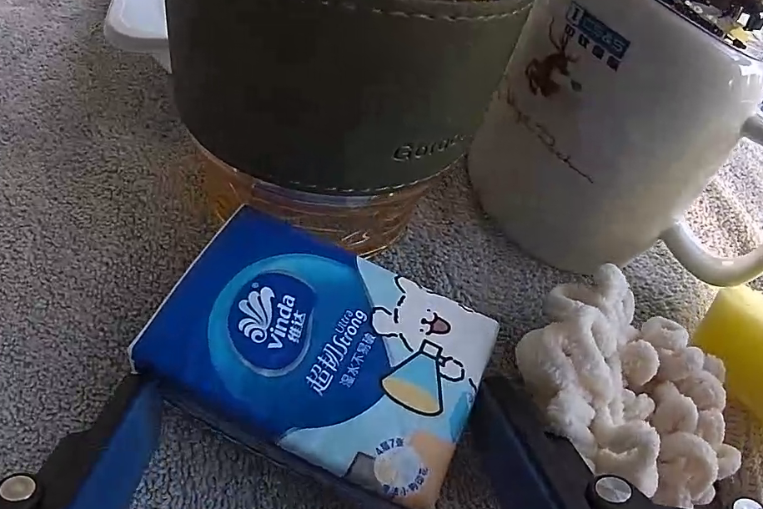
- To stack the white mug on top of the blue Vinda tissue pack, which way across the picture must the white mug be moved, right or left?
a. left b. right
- a. left
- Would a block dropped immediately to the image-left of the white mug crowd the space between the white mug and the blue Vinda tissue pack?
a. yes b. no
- a. yes
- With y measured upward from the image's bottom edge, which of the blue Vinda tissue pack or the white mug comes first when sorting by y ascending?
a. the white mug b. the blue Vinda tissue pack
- b. the blue Vinda tissue pack
